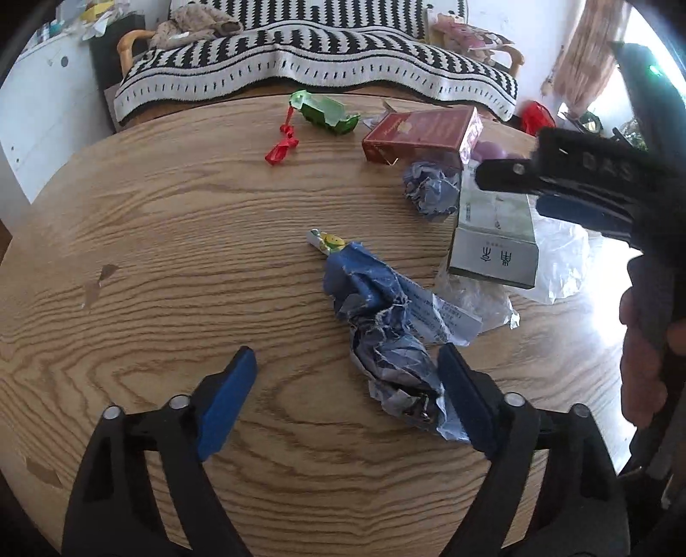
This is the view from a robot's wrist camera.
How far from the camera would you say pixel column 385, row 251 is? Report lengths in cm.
17.1 centimeters

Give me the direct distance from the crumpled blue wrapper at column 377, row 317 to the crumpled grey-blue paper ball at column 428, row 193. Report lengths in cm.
10.2 centimeters

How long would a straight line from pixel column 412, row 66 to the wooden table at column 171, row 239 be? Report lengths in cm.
97.8 centimeters

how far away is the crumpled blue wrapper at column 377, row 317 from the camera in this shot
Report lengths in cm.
11.0 centimeters

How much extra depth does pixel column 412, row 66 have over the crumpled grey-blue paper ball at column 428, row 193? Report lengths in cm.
53.0 centimeters

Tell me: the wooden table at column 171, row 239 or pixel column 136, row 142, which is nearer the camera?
The wooden table at column 171, row 239

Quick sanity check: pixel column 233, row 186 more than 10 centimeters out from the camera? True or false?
True

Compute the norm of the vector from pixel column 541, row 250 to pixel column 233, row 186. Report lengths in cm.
24.6 centimeters

